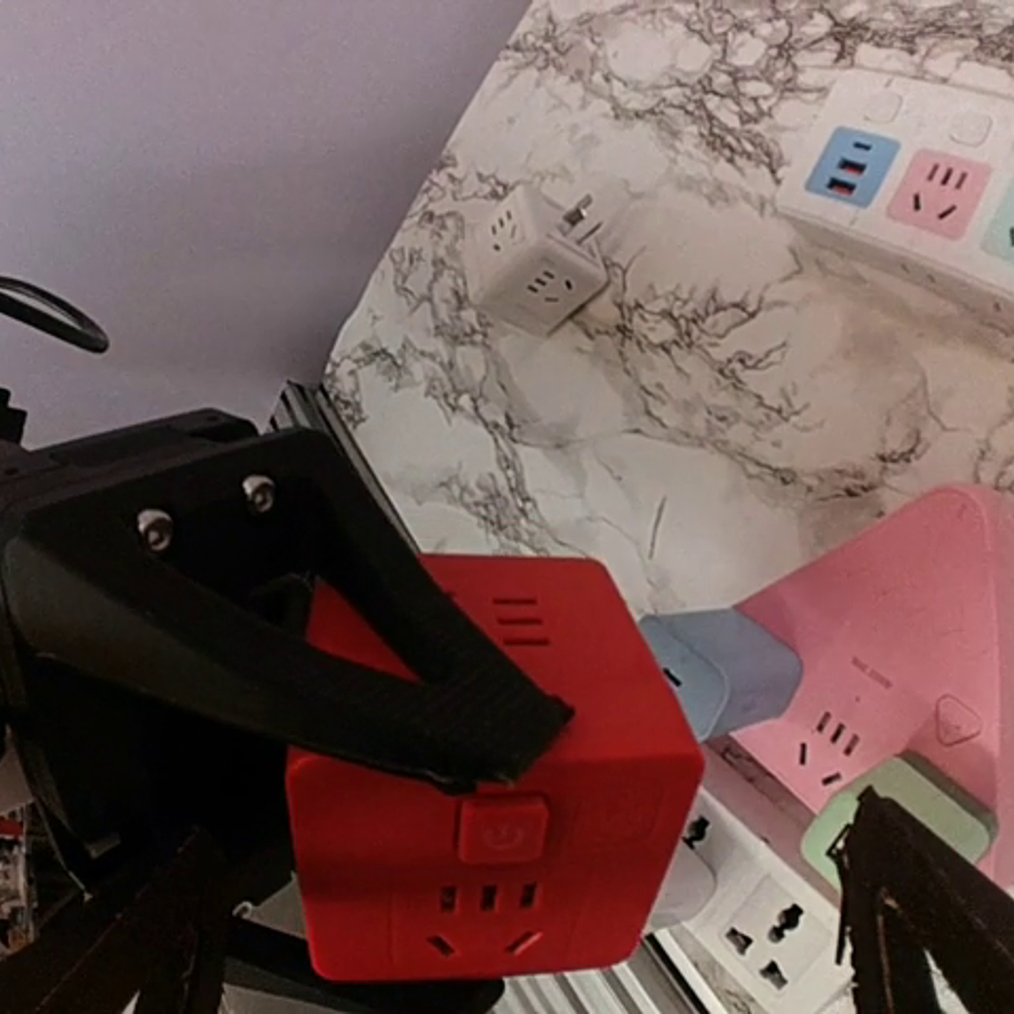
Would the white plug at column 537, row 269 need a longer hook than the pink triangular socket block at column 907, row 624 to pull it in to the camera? Yes
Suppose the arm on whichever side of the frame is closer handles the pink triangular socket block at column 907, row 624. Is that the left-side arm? No
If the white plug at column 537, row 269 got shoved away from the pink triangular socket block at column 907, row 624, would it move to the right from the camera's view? No
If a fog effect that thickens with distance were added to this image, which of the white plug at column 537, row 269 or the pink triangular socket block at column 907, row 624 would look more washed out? The white plug
